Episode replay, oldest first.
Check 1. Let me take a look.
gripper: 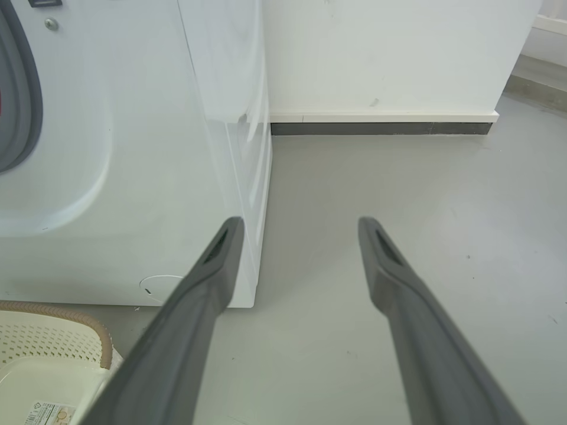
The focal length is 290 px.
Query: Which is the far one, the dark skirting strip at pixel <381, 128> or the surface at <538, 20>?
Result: surface at <538, 20>
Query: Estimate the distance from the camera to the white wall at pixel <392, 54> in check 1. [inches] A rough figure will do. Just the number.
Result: 29
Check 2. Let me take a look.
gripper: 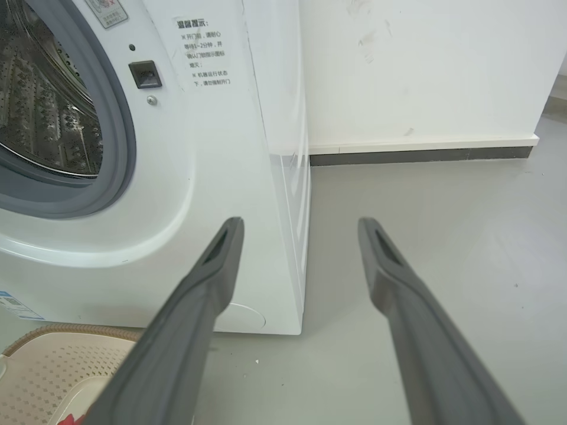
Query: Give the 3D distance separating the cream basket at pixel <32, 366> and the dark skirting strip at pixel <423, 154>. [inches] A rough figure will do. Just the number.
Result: 41
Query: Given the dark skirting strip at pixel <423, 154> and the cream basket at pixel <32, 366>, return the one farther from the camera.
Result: dark skirting strip
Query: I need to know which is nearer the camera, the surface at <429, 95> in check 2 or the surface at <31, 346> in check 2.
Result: surface at <31, 346> in check 2
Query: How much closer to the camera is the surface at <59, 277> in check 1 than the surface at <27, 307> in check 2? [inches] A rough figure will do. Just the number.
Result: 5
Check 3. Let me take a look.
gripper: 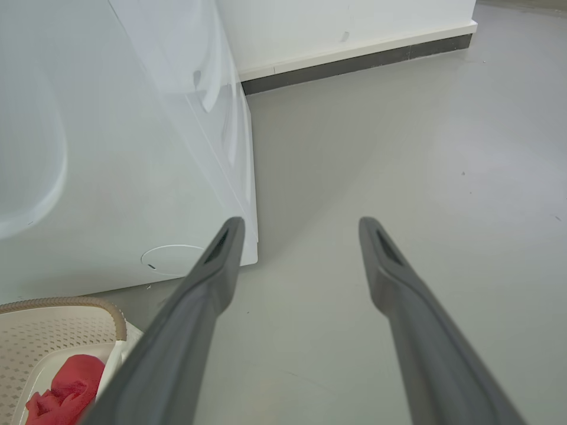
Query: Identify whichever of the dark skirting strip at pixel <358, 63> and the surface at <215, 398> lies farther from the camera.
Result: dark skirting strip at pixel <358, 63>
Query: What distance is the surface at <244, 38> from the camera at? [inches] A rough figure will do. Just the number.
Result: 30
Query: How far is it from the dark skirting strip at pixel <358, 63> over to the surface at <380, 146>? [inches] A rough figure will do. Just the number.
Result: 13
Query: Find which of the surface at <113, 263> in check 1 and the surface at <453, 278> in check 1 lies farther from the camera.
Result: surface at <453, 278> in check 1
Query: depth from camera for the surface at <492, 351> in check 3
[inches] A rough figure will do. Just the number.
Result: 16
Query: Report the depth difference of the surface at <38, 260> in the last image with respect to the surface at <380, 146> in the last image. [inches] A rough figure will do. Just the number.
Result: -9
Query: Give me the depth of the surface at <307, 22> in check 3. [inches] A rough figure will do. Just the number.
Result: 29
